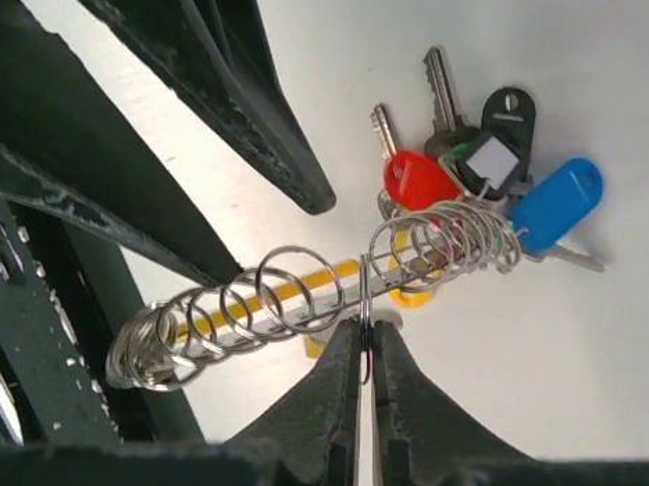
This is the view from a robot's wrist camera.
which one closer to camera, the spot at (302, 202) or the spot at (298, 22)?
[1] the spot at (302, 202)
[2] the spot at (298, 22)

1

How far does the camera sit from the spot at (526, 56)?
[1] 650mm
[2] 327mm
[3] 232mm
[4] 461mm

3

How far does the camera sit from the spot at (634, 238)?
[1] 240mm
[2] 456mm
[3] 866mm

1

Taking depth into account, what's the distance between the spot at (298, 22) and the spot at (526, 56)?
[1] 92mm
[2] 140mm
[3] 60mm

1

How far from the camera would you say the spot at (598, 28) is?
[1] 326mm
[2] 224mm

2

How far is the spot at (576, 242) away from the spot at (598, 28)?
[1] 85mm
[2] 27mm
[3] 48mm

1

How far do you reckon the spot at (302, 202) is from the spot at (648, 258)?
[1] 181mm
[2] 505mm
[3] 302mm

1

